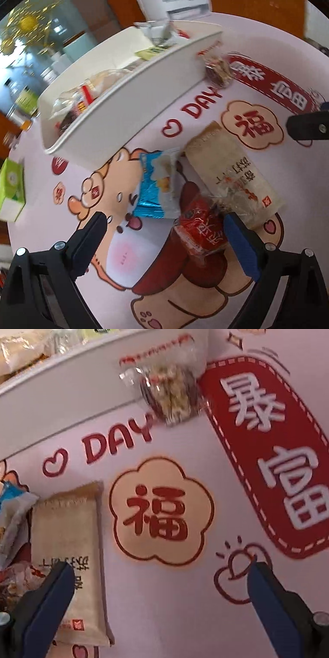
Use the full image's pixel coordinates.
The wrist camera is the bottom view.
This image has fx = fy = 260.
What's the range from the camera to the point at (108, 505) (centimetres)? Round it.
21
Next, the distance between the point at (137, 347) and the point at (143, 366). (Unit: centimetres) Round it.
2
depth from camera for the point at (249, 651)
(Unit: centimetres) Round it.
15
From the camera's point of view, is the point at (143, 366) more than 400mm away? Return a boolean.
False
